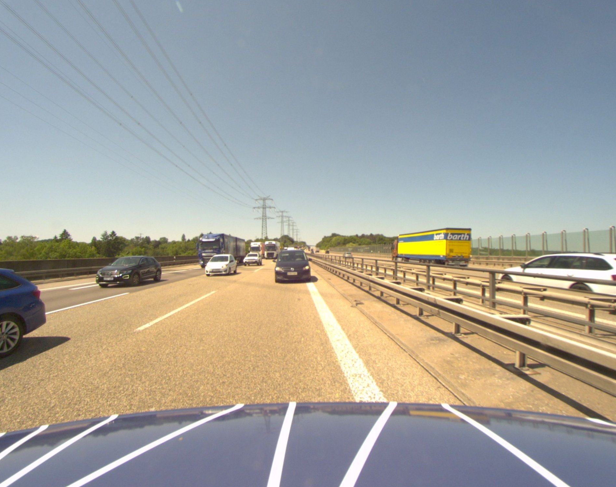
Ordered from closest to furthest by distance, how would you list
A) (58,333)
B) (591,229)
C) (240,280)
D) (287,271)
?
1. (58,333)
2. (287,271)
3. (240,280)
4. (591,229)

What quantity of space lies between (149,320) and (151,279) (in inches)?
397

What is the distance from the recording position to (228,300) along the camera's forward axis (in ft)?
33.3

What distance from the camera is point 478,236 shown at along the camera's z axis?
2805 centimetres

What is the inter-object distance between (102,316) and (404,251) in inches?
1535

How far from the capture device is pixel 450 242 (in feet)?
97.6

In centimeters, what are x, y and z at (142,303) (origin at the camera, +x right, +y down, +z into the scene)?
(-579, 211, 999)

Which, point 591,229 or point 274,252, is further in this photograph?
point 274,252

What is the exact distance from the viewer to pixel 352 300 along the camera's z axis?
9.16 m

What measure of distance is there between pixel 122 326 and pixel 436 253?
3151cm

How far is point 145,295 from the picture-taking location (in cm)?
1194

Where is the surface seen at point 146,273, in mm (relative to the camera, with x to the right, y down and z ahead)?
(-8791, 1611, 15545)

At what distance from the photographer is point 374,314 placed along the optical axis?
7.11 m

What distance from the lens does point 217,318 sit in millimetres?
7404

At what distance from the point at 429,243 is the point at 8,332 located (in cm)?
3513

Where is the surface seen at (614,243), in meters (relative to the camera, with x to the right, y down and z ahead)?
(22.84, 0.04, 23.51)

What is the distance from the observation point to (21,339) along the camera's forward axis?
462 centimetres

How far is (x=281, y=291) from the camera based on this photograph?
40.5ft

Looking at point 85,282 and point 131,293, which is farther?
point 85,282

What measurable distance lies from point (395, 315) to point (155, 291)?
1099 centimetres

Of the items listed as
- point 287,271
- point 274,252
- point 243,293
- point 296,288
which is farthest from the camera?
point 274,252

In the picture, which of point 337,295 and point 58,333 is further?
point 337,295

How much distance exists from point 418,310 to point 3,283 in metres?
7.08
